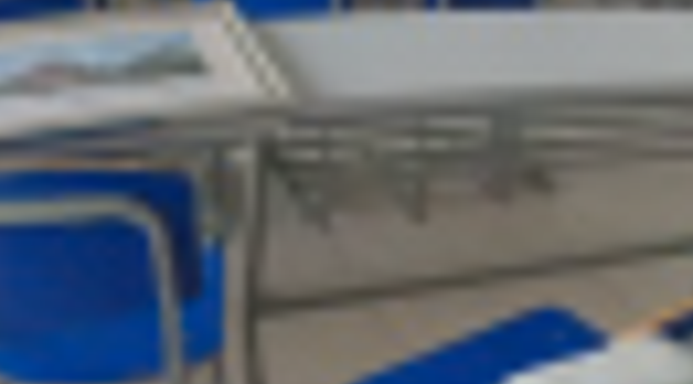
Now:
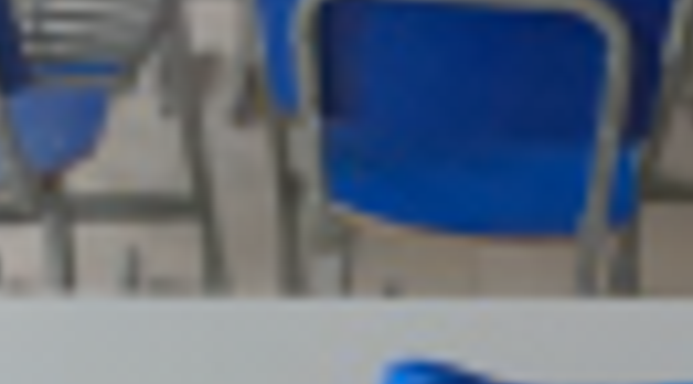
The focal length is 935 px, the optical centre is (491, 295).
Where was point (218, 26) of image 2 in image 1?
out of view
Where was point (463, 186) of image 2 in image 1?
[81, 345]
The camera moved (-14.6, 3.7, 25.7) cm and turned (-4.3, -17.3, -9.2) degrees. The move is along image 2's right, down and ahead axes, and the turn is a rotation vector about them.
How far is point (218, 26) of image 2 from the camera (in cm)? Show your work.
In image 1: out of view, so can't triangulate
Depth by eye ≈ 249.1 cm
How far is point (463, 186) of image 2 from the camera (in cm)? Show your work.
In image 1: (81, 345)
Lens distortion: too large to triangulate
Depth by eye ≈ 104.7 cm
